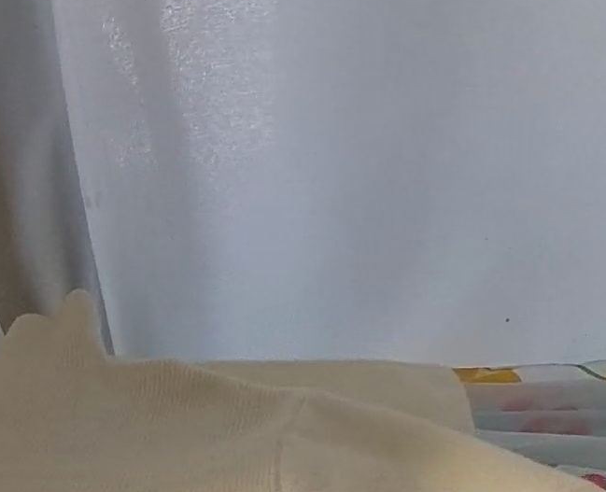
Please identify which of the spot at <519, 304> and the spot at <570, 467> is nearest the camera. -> spot at <570, 467>
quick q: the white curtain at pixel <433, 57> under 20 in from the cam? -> yes
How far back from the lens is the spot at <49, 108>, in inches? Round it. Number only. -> 13
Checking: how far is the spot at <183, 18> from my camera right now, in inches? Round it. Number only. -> 11
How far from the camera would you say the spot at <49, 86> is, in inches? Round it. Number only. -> 13
